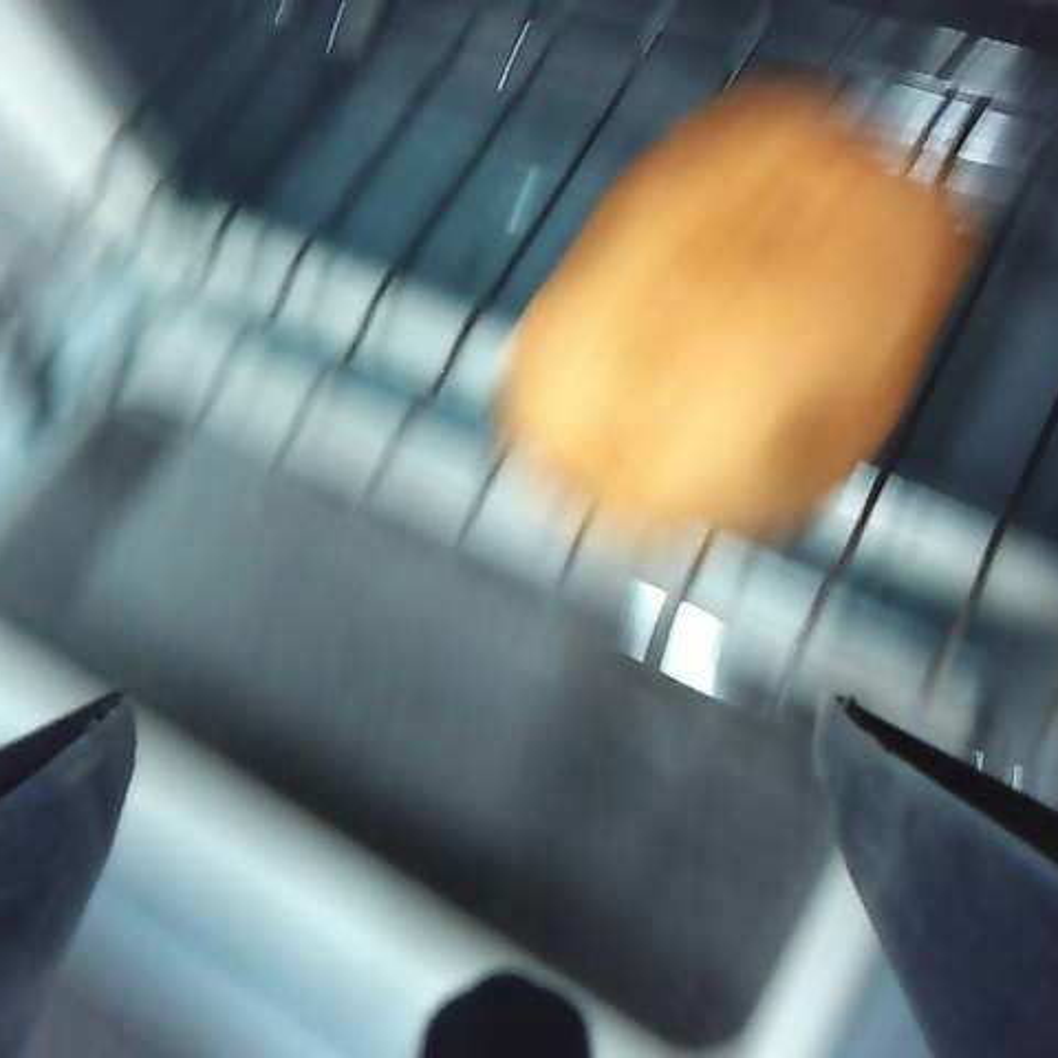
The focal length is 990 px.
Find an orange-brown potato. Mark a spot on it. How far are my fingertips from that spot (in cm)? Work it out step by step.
Where the fingertips would meet: pixel (492, 717), depth: about 13.4 cm
Orange-brown potato: pixel (724, 342), depth: about 15.3 cm
Ahead = object depth - fingertip depth = 15.3 - 13.4 = 1.9 cm
Right of the fingertips: about 3.5 cm
Down from the fingertips: about -5.4 cm
Distance = sqrt(ahead^2 + right^2 + down^2) = sqrt(1.9^2 + 3.5^2 + (-5.4)^2) = 6.7 cm
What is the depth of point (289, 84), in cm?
28.9
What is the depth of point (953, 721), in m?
0.236
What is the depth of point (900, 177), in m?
0.156
